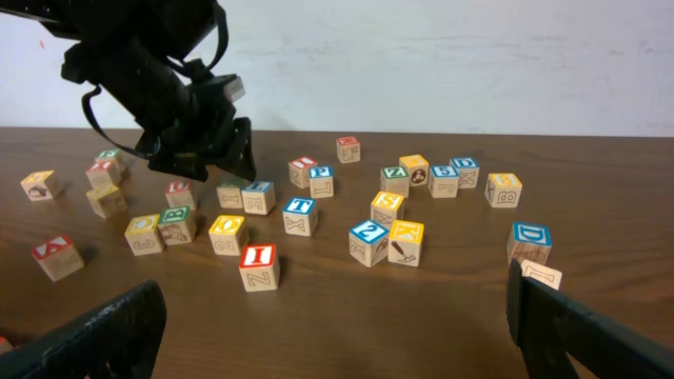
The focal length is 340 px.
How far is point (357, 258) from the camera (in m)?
0.340
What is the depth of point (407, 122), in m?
0.594
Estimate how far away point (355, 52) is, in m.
0.548
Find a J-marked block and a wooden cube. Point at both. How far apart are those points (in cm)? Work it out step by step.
J-marked block: pixel (40, 184), depth ≈ 46.0 cm
Wooden cube: pixel (57, 256), depth ≈ 33.0 cm
Difference across the image ≈ 14.7 cm
Depth difference = 46.0 - 33.0 = 13.0 cm
Distance = sqrt(difference across the image^2 + depth difference^2) = sqrt(14.7^2 + 13.0^2) = 19.6 cm
